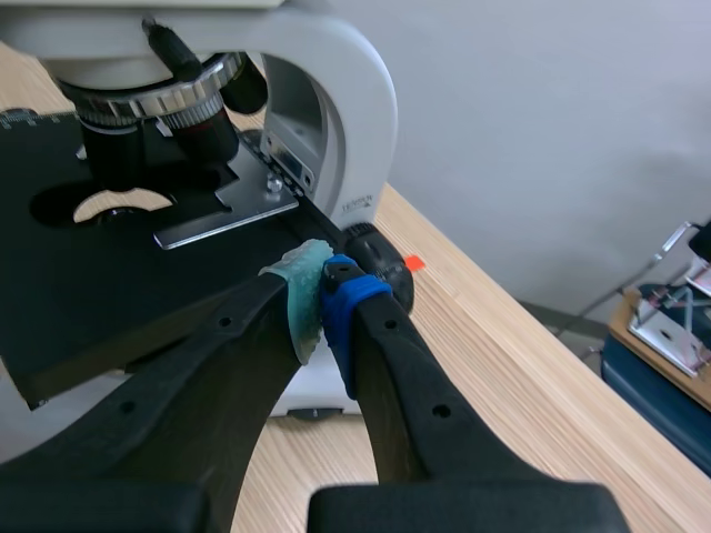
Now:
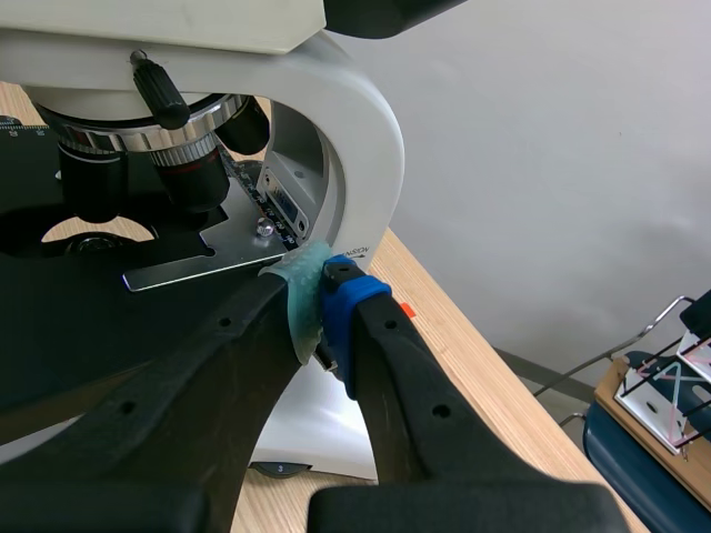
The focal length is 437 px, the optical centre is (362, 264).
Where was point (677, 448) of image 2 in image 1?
[694, 371]
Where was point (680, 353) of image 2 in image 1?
[690, 278]
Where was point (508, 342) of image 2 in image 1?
[520, 288]
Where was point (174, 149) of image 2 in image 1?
[187, 110]
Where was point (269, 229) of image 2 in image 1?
[278, 184]
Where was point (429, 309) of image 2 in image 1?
[438, 258]
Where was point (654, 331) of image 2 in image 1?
[664, 262]
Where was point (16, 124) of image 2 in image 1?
[32, 115]
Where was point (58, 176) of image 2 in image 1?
[81, 154]
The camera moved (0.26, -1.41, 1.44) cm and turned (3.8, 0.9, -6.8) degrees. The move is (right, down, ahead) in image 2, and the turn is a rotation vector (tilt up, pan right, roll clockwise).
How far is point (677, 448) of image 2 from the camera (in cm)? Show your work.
Match in image 1: (694, 371)
Lens distortion: small
With the camera's turn undone = (694, 371) rotated by (-3.8, -0.9, 6.8) degrees = (674, 440)
Shift in y = 440 − 448 = -8 px, too small to triangulate
Estimated depth ≈ 89.8 cm
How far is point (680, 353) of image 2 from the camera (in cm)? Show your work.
Match in image 1: (690, 278)
Lens distortion: small
With the camera's turn undone = (690, 278) rotated by (-3.8, -0.9, 6.8) degrees = (676, 345)
Shift in y = 345 − 353 = -8 px, too small to triangulate
Estimated depth ≈ 84.9 cm
